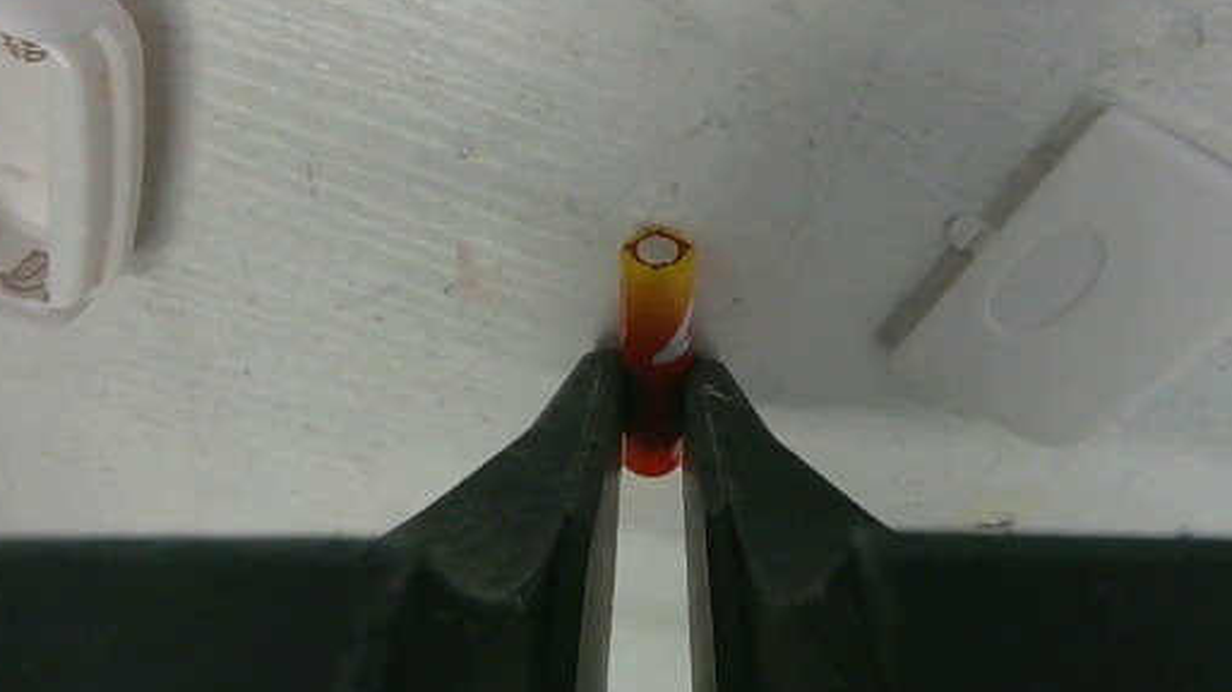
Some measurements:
<question>How much jaw opening does the red-and-yellow battery @ (656, 258) require, in mm? Use a full sentence.</question>
<answer>To fit around the red-and-yellow battery @ (656, 258), the fingers should spread 10 millimetres.</answer>
<question>How far does the camera sit from the red-and-yellow battery @ (656, 258), in mm? Use a full sentence.</question>
<answer>The depth of the red-and-yellow battery @ (656, 258) is 132 millimetres.</answer>
